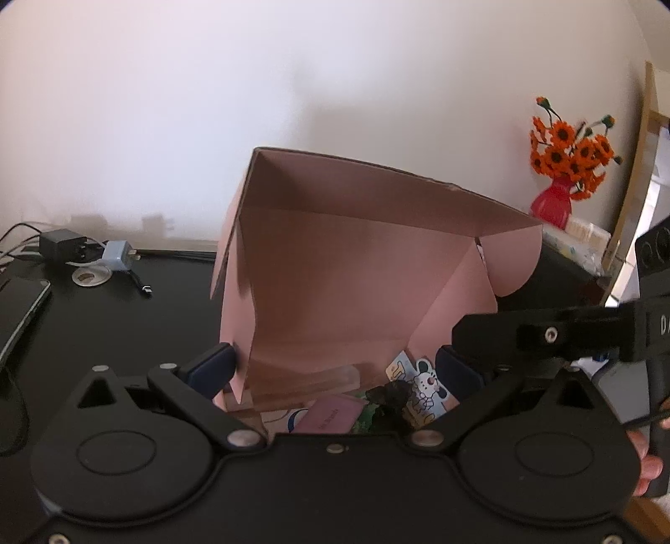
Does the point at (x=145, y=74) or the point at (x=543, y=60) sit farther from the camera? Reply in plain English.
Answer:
Probably the point at (x=543, y=60).
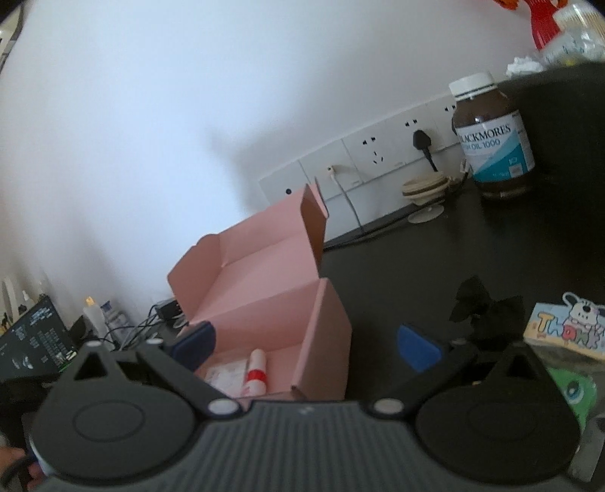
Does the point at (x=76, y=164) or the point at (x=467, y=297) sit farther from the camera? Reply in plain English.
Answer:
Probably the point at (x=76, y=164).
